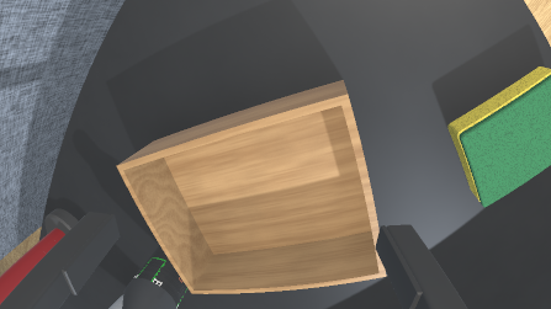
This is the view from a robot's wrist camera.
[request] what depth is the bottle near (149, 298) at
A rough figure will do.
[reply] about 21 centimeters
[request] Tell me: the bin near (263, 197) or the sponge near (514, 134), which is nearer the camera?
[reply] the sponge
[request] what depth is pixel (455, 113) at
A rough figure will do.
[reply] about 19 centimeters
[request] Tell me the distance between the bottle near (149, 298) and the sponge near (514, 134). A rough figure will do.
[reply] about 31 centimeters
